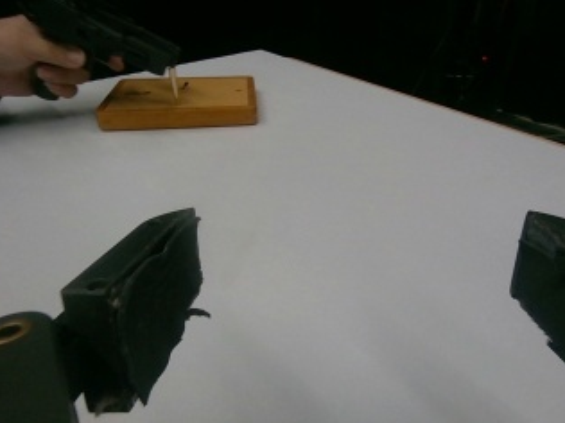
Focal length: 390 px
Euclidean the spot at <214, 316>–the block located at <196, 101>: 11.7 inches
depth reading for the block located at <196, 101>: 17.9 inches
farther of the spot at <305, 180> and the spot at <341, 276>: The spot at <305, 180>
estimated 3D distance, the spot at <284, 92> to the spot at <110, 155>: 9.9 inches
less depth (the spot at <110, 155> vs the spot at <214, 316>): The spot at <214, 316>
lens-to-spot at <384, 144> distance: 16.2 inches
